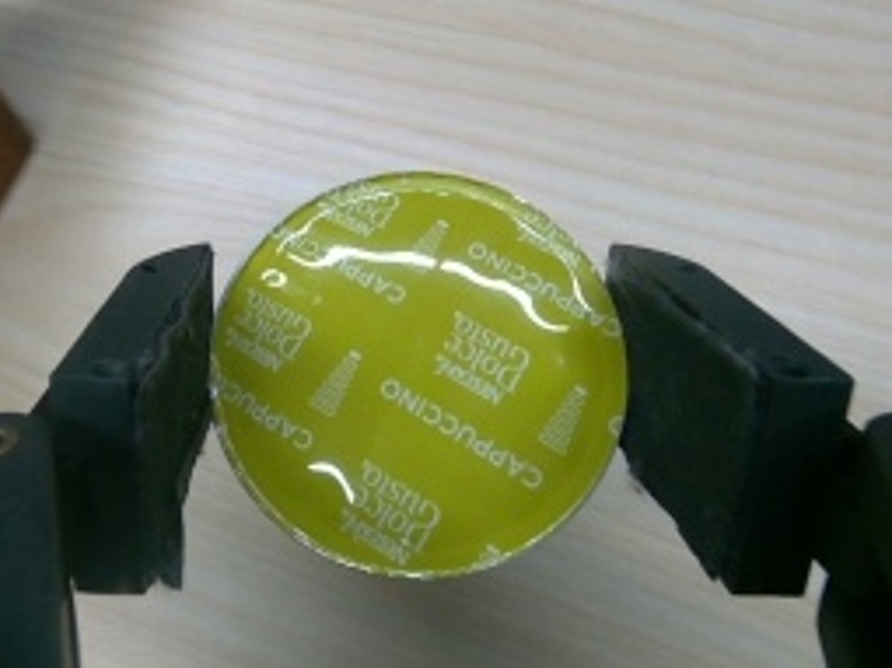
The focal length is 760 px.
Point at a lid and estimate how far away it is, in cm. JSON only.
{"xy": [418, 379], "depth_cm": 8.6}
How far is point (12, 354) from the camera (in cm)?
16.6
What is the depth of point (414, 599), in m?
0.139
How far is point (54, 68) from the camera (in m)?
0.200
